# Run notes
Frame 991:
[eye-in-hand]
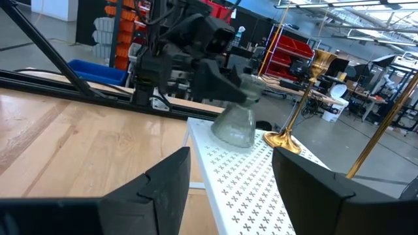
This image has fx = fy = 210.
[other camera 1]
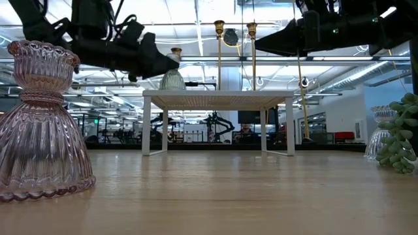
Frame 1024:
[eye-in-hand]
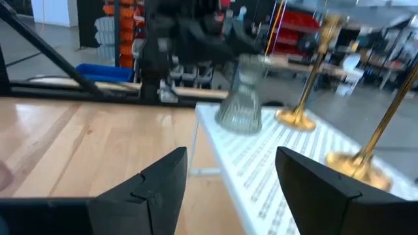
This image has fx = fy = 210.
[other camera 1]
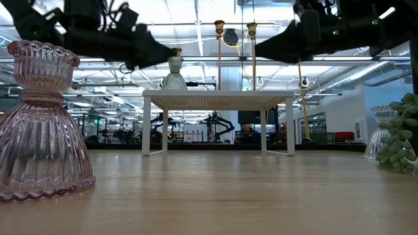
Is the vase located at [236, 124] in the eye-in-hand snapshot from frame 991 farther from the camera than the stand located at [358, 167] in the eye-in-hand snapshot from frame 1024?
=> Yes
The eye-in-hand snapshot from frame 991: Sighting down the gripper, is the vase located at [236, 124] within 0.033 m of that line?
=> No
